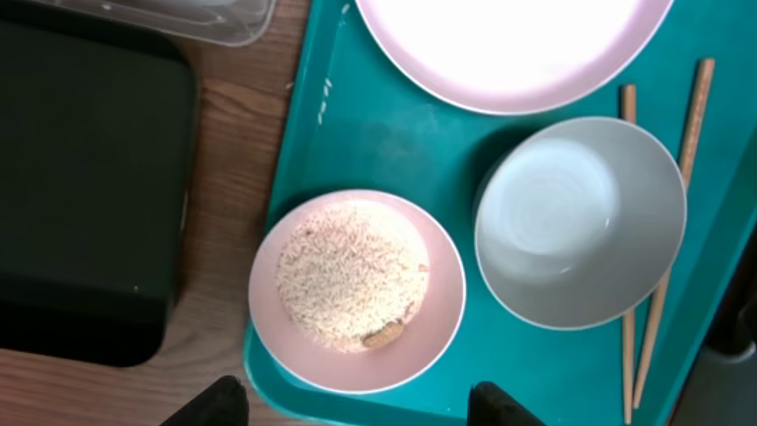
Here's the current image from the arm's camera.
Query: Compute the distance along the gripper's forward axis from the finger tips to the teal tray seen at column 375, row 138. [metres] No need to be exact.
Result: 0.21 m in the pointing direction.
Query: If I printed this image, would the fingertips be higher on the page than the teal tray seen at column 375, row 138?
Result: No.
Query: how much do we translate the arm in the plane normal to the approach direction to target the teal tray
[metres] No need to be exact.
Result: Correction is 0.01 m right and 0.01 m up.
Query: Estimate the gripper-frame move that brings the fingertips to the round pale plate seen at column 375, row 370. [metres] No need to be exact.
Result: Move 0.01 m right, 0.12 m down and 0.14 m forward.
